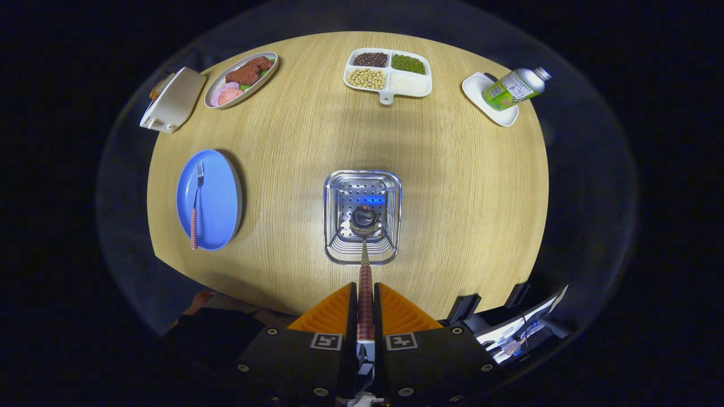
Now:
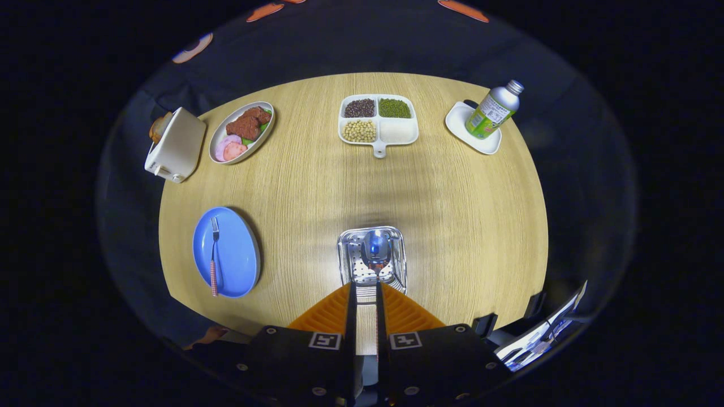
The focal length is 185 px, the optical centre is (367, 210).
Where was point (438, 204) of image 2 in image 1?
[442, 162]
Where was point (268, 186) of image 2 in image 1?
[260, 128]
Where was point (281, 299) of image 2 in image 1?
[261, 251]
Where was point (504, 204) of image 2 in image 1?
[509, 179]
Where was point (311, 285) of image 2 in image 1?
[294, 235]
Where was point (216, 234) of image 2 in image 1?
[200, 178]
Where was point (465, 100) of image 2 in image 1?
[485, 73]
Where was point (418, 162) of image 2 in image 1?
[427, 117]
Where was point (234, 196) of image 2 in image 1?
[223, 138]
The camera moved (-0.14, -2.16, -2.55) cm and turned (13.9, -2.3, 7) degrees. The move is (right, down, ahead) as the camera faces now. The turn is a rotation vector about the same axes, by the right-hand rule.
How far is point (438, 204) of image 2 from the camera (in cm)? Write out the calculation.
Match in image 1: (442, 162)
Lens distortion: too large to triangulate
Depth: about 29.3 cm
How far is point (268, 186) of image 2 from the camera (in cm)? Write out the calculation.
Match in image 1: (260, 128)
Lens distortion: too large to triangulate
Depth: about 31.7 cm
